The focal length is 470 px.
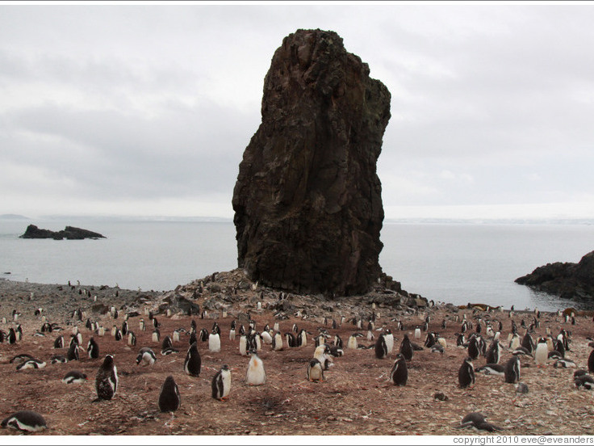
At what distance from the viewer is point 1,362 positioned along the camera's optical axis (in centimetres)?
1441

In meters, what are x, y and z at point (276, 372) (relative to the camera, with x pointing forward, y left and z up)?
(12.13, 0.53, -3.87)

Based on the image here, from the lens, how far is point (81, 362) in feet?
46.6

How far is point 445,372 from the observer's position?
12376 mm

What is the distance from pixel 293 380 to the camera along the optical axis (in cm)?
1130

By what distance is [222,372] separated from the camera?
9.71m

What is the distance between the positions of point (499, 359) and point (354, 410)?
20.5 ft

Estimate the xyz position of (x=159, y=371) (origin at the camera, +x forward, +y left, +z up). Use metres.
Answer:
(12.06, 3.51, -3.78)

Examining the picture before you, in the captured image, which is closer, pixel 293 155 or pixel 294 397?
pixel 294 397

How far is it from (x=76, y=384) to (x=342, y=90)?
24123 millimetres

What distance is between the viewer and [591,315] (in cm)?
3685

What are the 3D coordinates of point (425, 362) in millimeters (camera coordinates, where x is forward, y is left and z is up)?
(13600, -3764, -4068)

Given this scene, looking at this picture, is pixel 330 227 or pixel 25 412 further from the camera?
pixel 330 227

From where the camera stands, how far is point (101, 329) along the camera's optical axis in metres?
21.1

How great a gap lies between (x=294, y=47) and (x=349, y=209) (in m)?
11.1

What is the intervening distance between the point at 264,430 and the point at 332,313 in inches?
768

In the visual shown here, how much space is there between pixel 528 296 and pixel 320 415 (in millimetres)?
53754

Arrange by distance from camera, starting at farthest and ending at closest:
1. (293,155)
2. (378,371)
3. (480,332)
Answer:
(293,155)
(480,332)
(378,371)

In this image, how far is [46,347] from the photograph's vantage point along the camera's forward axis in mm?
18002

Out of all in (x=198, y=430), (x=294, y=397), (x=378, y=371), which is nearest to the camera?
(x=198, y=430)

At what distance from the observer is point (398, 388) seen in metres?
10.7

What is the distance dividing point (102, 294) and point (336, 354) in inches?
1453
